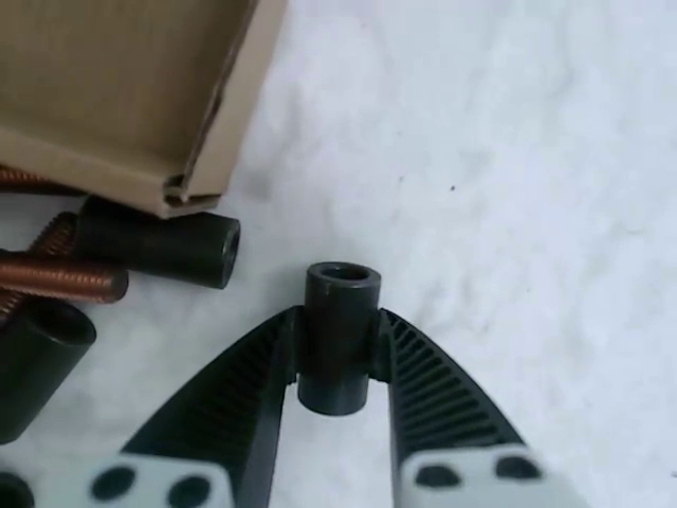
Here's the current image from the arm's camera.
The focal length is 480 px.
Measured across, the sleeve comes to 0.6 inches.
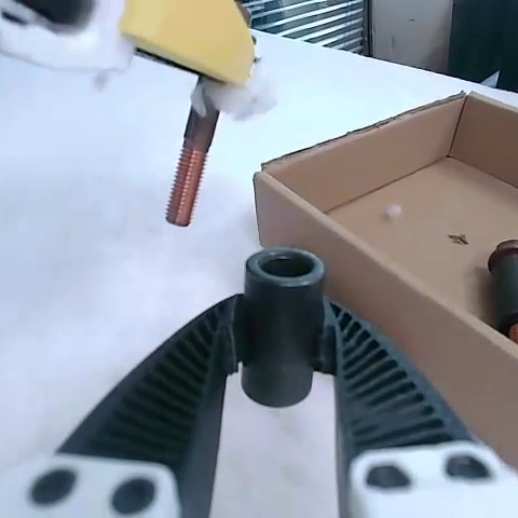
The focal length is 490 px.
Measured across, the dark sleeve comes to 1.0 inches.
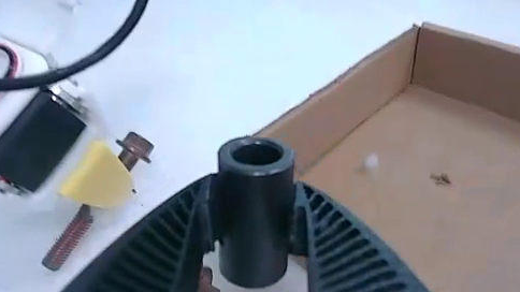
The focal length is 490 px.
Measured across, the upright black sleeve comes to 0.8 inches.
